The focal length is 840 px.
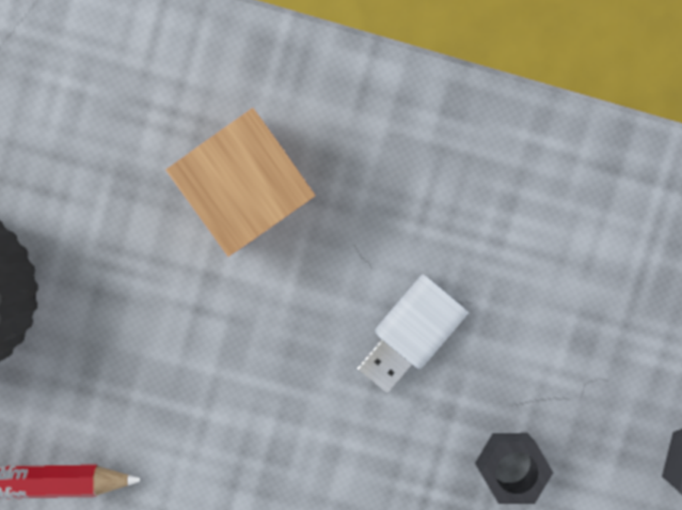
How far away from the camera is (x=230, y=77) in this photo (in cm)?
25.4

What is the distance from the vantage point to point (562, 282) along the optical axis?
0.261m

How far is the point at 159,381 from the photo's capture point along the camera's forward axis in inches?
10.24

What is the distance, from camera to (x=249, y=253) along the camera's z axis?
25.8cm

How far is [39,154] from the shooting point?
0.254m

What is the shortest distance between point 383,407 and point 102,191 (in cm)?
10.9

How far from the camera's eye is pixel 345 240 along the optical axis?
0.848ft

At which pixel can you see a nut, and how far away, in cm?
[522, 487], 25.9 cm

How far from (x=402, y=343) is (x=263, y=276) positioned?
0.154ft

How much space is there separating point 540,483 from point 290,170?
0.121 metres

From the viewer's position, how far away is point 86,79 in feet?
0.830

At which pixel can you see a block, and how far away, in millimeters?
[240,182], 227 millimeters

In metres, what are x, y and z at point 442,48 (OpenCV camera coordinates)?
(0.119, -0.241, 0.986)

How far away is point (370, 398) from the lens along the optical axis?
0.262m

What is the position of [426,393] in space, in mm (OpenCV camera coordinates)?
(27, 43, 262)

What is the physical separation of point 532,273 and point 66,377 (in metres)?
0.148

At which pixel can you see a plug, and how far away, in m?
[412,333], 0.253 m
